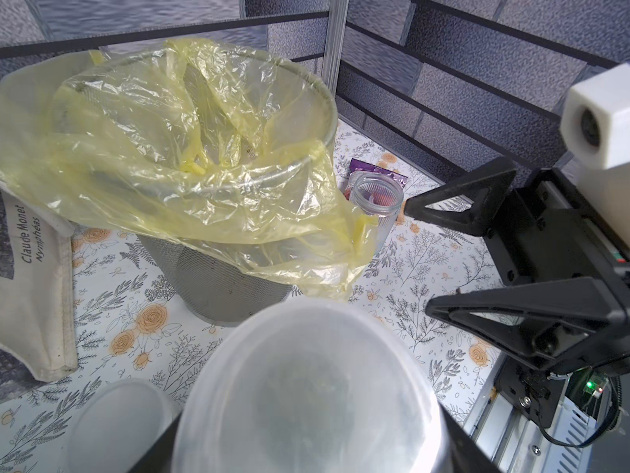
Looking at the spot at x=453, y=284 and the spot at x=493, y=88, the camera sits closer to the spot at x=453, y=284.
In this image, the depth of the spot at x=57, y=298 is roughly 36.3 cm.
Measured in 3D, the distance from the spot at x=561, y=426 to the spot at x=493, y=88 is 56.4 cm.
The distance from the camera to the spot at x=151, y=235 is 17.6 cm.
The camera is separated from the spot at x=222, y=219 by 17.1 cm.
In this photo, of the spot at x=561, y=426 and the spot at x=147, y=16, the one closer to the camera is the spot at x=561, y=426.
